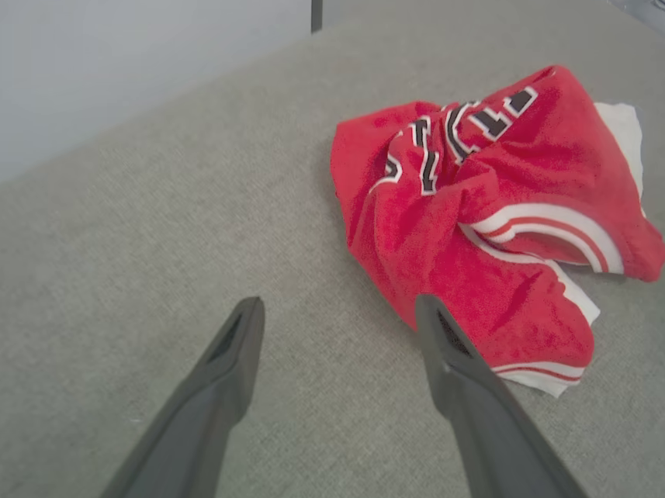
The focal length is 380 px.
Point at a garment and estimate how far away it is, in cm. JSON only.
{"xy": [469, 208], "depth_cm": 18.6}
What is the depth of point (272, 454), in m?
0.18
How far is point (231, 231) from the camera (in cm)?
24.3
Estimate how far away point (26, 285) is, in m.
0.22
